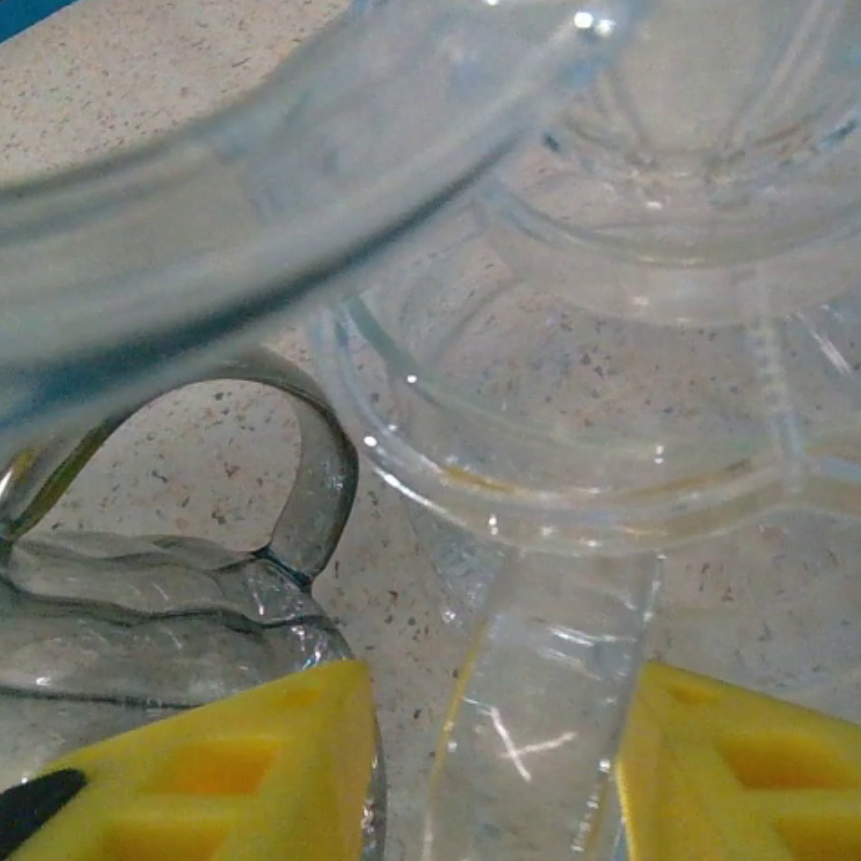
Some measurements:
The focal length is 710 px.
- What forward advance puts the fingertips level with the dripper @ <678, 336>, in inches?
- About 3.9 in, forward only.
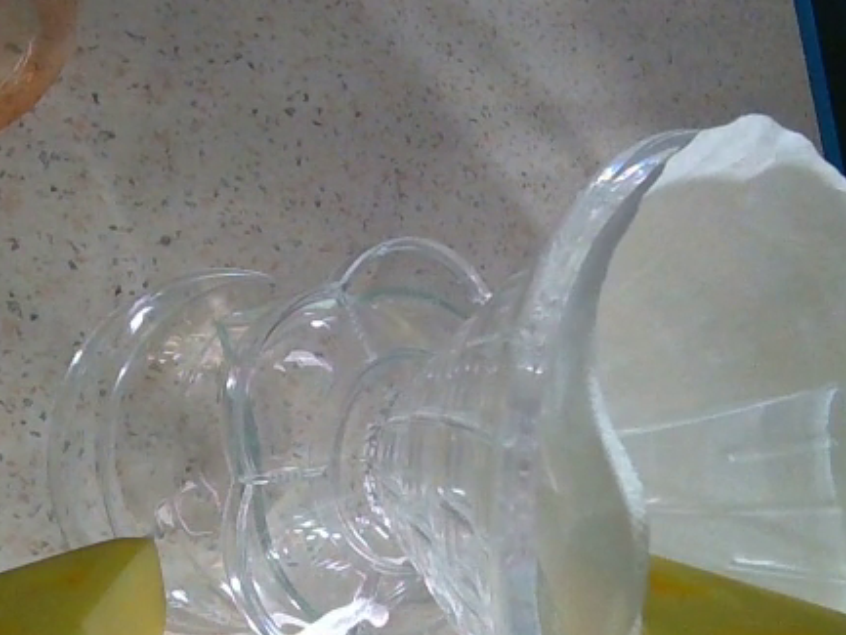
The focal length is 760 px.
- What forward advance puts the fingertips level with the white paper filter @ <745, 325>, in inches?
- About 2.1 in, forward only.
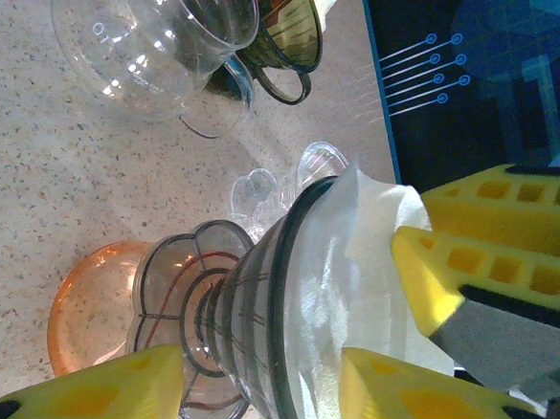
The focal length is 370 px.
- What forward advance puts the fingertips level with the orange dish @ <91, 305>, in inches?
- About 4.3 in, forward only.
